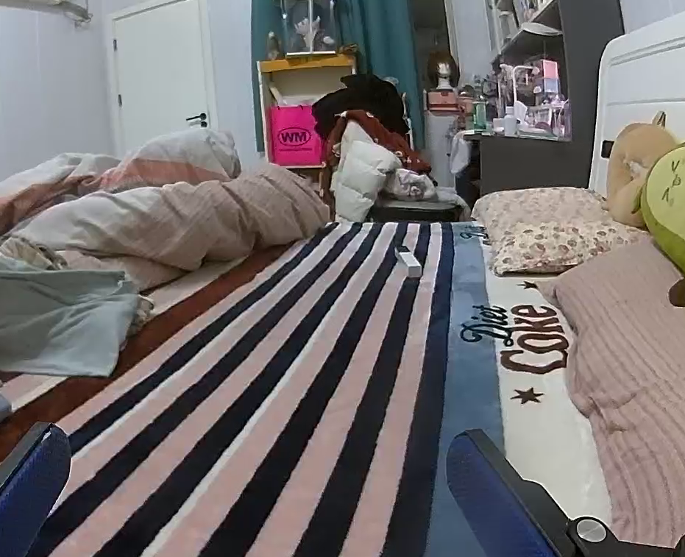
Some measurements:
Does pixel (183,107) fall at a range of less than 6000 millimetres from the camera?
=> Yes
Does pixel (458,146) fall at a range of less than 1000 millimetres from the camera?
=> No
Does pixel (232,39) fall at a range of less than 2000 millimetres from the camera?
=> No
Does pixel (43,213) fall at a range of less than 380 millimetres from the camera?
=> No
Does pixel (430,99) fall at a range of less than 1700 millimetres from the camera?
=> No
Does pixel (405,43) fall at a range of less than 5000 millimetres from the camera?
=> Yes
